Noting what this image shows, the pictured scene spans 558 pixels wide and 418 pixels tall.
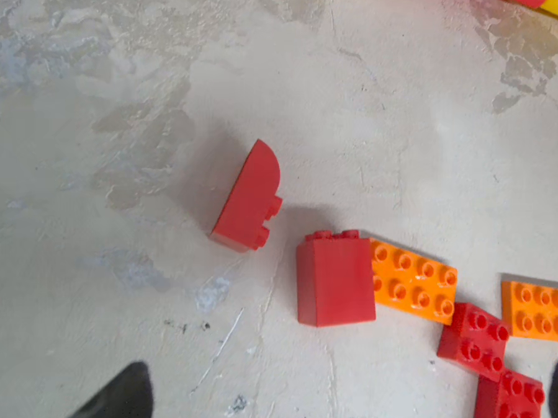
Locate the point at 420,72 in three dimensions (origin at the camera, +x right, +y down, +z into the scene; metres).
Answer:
(0.103, -0.093, 0.283)

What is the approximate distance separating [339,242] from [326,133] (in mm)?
73

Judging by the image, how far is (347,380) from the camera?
0.24m

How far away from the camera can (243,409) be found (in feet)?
0.74

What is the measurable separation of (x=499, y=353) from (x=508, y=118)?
162mm

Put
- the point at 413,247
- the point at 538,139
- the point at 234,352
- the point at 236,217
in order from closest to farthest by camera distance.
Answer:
the point at 236,217 < the point at 234,352 < the point at 413,247 < the point at 538,139

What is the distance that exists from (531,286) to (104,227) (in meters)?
0.26

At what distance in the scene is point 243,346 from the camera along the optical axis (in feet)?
0.75

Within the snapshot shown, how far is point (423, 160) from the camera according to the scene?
272mm

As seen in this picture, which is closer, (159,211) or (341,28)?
(159,211)

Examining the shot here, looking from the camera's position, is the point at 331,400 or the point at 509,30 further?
the point at 509,30

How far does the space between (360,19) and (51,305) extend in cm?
23.5

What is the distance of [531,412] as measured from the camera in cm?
23.9

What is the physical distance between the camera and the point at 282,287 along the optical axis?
0.24m

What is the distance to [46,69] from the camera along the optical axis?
22.8 cm

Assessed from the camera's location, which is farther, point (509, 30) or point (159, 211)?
point (509, 30)

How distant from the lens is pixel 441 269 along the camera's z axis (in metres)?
0.25

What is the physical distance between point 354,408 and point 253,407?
5.4 cm

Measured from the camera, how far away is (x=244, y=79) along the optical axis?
0.823ft

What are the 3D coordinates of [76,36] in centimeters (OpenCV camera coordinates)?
(-10.6, -8.7, 23.3)

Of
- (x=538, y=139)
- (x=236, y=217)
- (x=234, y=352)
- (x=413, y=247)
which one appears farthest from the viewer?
(x=538, y=139)

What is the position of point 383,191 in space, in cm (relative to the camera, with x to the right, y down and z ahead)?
(6.8, -1.1, 26.2)

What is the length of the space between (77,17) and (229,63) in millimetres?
81
